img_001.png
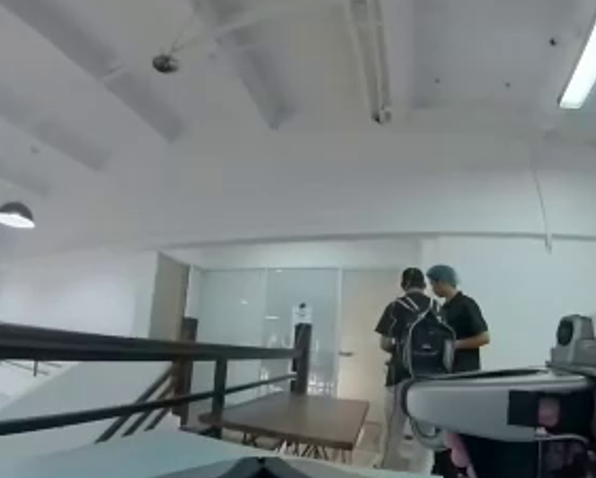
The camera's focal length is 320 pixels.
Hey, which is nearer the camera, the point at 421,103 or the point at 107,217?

The point at 421,103 is the nearer one.

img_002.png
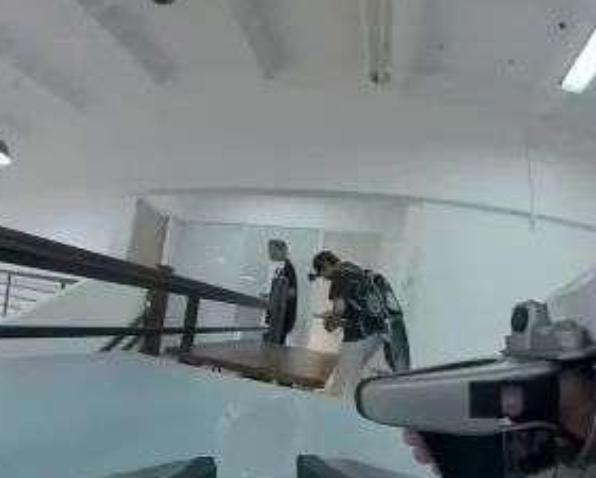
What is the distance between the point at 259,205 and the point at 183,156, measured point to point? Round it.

Straight line: 4 feet.

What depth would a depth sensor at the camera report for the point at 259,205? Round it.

It's about 15 feet away.

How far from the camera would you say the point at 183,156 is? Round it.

I'd estimate 11 feet.

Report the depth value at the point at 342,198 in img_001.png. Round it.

Its depth is about 11 feet.

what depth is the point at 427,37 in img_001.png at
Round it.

I'd say 8 feet.

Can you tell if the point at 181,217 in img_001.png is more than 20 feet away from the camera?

No.

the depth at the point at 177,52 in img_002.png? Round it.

I'd say 11 feet.

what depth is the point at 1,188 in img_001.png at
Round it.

Roughly 13 feet.

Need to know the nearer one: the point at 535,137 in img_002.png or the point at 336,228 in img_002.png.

The point at 535,137 in img_002.png, by the look of it.

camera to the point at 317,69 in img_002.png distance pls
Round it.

It's about 11 feet away.

